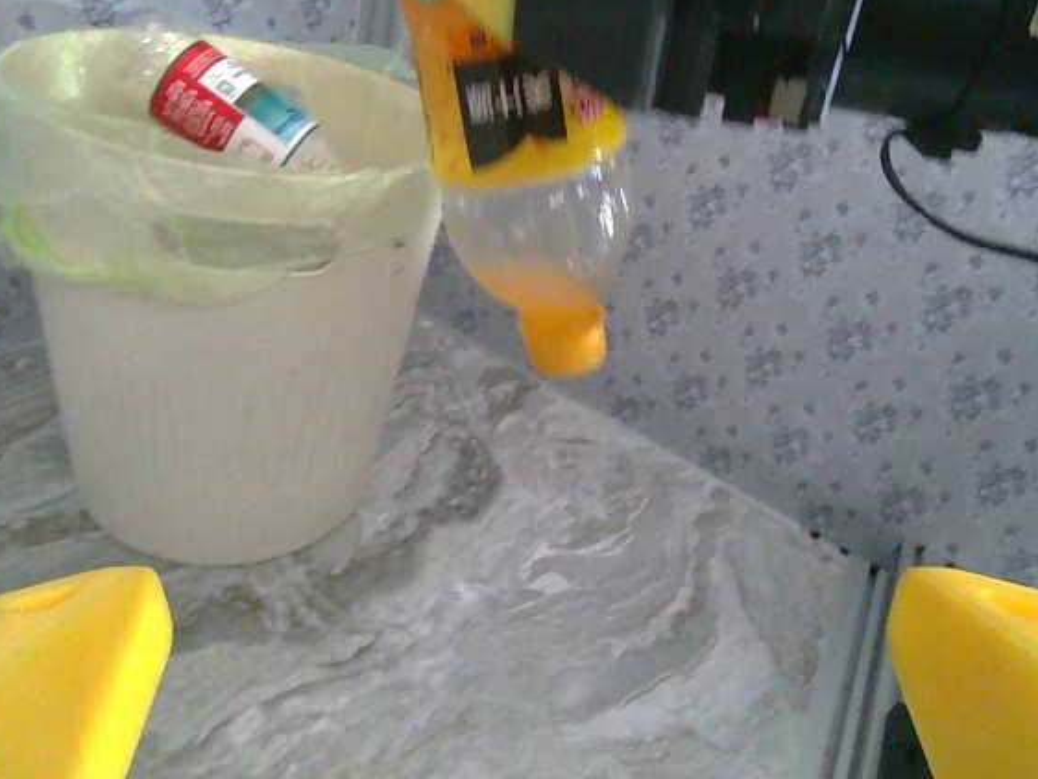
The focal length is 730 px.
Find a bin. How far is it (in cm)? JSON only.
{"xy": [226, 299], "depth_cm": 36.7}
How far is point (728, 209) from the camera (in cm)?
70.4
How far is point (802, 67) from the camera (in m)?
0.159
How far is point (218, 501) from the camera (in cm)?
46.1
